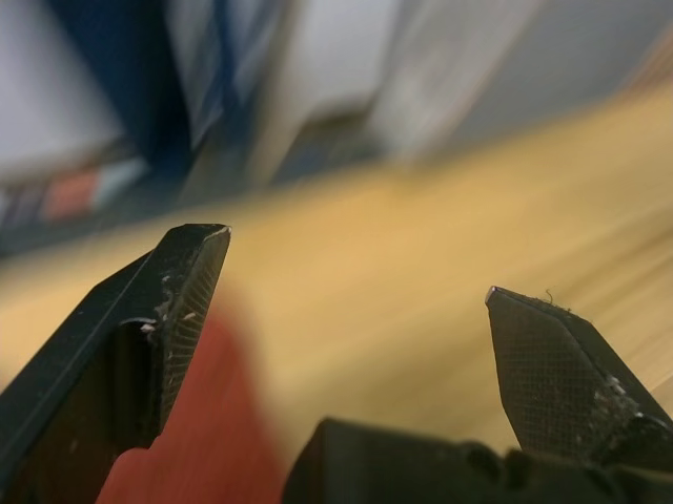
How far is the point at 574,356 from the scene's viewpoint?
0.237 feet

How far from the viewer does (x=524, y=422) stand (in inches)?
3.33

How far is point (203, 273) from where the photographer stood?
3.10 inches

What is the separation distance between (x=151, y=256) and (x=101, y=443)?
0.102ft

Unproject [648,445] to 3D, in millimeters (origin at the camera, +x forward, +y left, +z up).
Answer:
(60, -47, -29)

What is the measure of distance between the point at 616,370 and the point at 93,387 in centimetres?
8.1

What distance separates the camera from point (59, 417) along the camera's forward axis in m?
0.05

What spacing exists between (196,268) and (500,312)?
71mm

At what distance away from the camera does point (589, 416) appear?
6.8 cm

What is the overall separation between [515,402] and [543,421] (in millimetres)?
10

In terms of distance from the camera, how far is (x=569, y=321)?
0.08 metres

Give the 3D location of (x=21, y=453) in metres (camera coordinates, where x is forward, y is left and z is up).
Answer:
(0.049, 0.037, -0.024)

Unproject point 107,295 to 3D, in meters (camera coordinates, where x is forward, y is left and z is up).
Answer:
(0.066, 0.036, -0.007)

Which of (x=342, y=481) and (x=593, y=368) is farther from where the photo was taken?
(x=593, y=368)

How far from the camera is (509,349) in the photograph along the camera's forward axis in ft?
0.31

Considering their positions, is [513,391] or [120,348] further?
[513,391]

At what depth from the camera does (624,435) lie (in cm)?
6.2

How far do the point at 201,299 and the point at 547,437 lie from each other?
0.07 meters

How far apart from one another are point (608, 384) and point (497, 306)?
0.04 metres

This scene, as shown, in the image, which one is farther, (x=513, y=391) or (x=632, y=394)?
(x=513, y=391)

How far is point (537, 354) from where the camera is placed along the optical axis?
8.2cm
